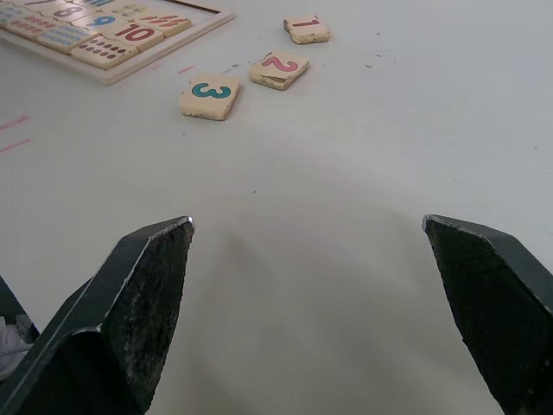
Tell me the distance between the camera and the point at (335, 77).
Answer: roughly 20.2 centimetres
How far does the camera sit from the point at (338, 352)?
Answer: roughly 9.6 centimetres
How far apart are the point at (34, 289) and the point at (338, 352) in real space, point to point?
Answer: roughly 10.0 centimetres
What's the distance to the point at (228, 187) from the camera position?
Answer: roughly 14.1 centimetres
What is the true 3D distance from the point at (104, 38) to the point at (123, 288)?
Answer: roughly 23.1 centimetres
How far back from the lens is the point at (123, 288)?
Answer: roughly 6.0 centimetres
